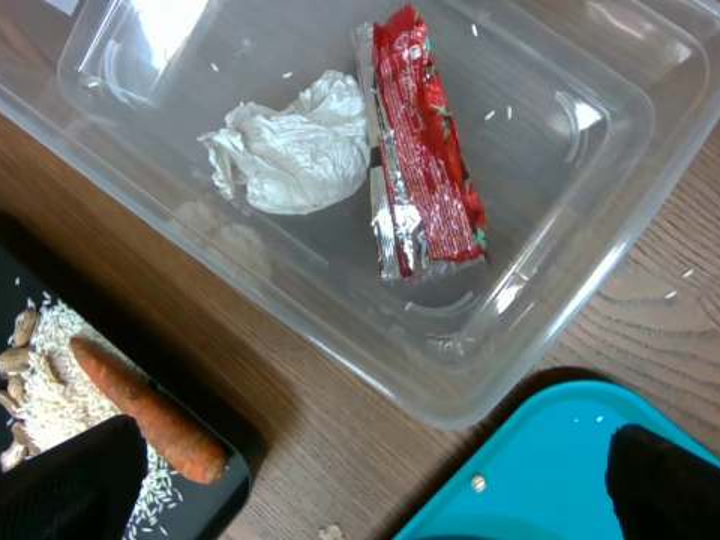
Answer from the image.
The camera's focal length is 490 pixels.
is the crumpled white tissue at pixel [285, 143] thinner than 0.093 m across Yes
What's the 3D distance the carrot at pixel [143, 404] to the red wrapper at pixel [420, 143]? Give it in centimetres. Approximately 22.7 cm.
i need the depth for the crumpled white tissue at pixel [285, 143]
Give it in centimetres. 24.7 cm, roughly.
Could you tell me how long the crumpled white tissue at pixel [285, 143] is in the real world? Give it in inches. Around 3.4 in, longest side.
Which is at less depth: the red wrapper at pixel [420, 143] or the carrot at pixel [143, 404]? The red wrapper, it seems.
